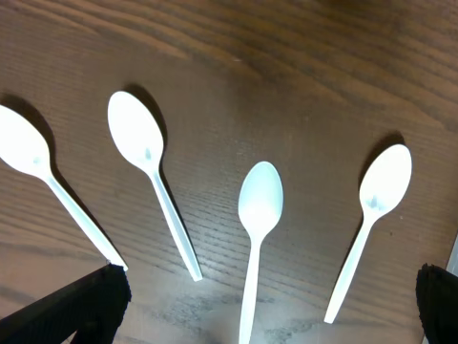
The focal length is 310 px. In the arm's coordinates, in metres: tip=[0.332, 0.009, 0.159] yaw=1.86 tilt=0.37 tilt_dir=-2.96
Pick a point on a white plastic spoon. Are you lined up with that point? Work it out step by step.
White plastic spoon: at (260, 197)
Spot straight below the gripper: (258, 196)
Error right in the image ≈ 0.003 m
Error up in the image ≈ -0.001 m
Image right, in the arm's axes = (cos(yaw), sin(yaw)) = (cos(1.86), sin(1.86)) = (-0.285, 0.958)
Image up, in the arm's axes = (-sin(yaw), cos(yaw)) = (-0.958, -0.285)
Move = error right · image right + error up · image up = 0.003 · (-0.285, 0.958) + (-0.001) · (-0.958, -0.285) = (0.000, 0.003) m
Target = tip + move = (0.332, 0.009) + (0.000, 0.003) = (0.332, 0.012) m
Length of the move = √(0.000² + 0.003²) = 0.003 m
Lined up (within 0.02 m)? 0.003 < 0.02, so yes
